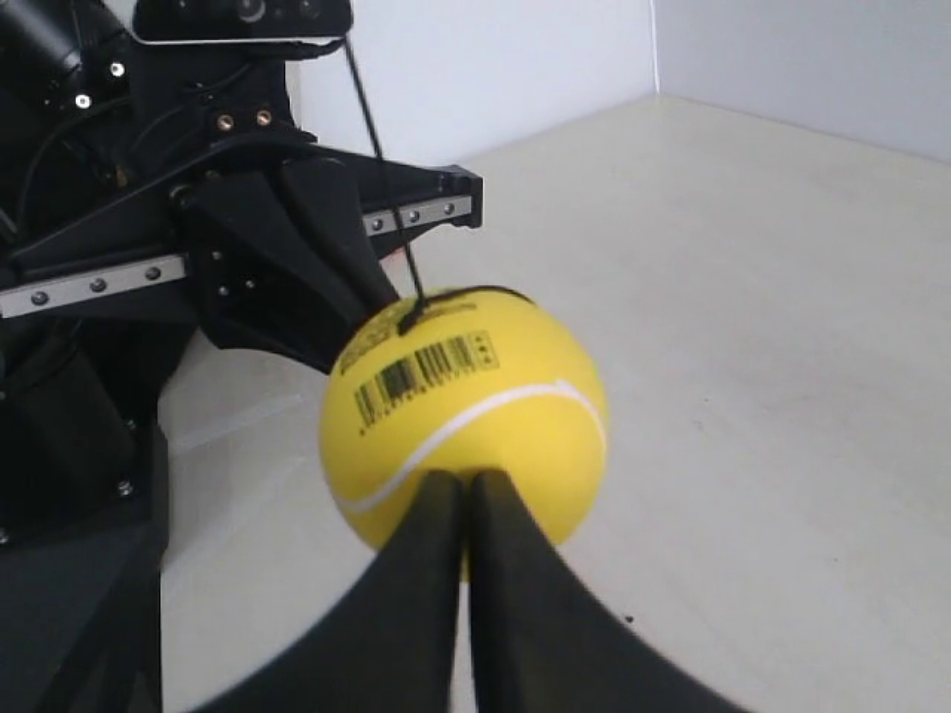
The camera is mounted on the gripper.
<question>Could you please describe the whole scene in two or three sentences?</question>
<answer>A yellow ball with a white curved line and a printed barcode is in front of black robotic hardware on the left, with a thin dark cord reaching its top. Two dark, blurry gripper fingers come up from the bottom edge in front of the ball. The background is a plain, pale surface with a light wall behind it.</answer>
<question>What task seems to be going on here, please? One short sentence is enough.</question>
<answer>The gripper seems to be reaching for a yellow ball.</answer>
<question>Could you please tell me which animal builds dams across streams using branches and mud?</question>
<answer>The beaver</answer>
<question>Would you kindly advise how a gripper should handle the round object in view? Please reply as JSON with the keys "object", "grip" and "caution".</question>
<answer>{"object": "yellow ball", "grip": "close the fingers evenly on opposite sides of the ball, around its middle", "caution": "avoid snagging the thin dark cord at the top or bumping the black hardware beside it"}</answer>
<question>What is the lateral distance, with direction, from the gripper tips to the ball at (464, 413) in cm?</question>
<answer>Left: 0.1 cm</answer>
